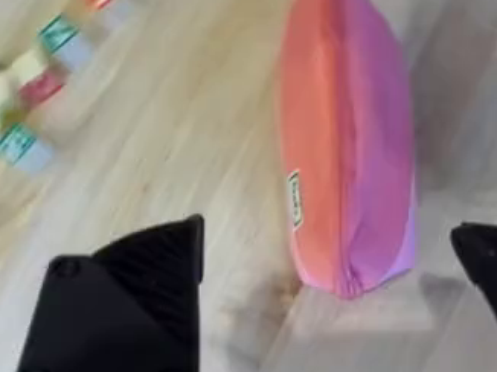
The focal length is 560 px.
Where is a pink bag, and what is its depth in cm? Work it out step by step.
Position in the image: (348, 125)
Edge pixels: (280, 128), (411, 124)
Apparent size = √((411 − 280)² + (128 − 124)²) = 131 px
True size ≈ 8.3 cm
Depth = focal length × true size / apparent size = 560 × 8.3 / 131 = 35.5 cm
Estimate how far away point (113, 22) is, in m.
0.498
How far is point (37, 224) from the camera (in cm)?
46.9
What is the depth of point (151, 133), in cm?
46.2
